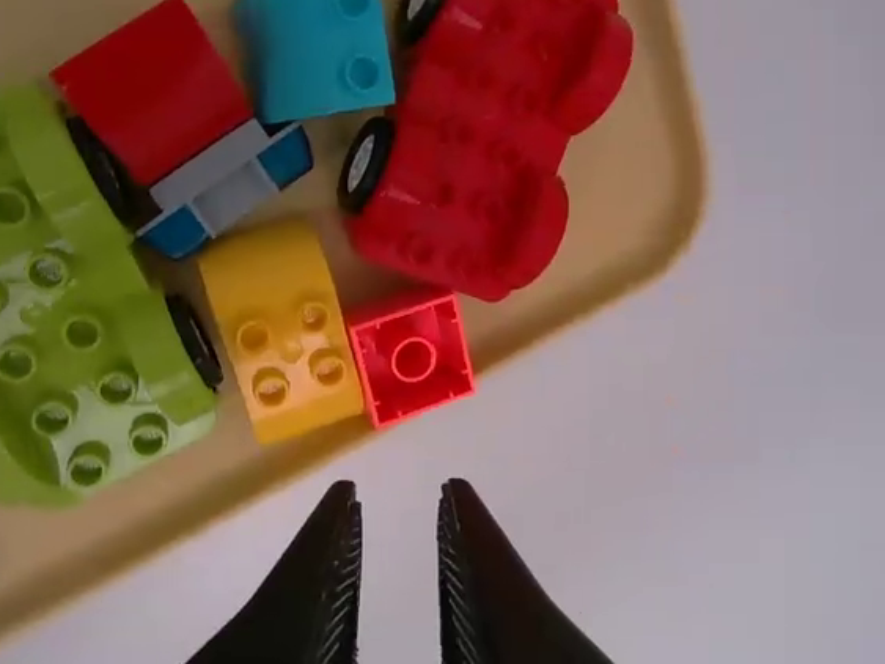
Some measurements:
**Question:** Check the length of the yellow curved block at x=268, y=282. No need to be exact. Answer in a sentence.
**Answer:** End to end, the yellow curved block at x=268, y=282 spans about 58 millimeters.

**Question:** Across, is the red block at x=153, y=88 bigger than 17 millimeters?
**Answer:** yes

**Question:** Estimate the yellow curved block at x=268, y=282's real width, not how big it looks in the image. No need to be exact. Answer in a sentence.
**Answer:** A gripper closing on the yellow curved block at x=268, y=282 needs an opening of about 31 millimeters.

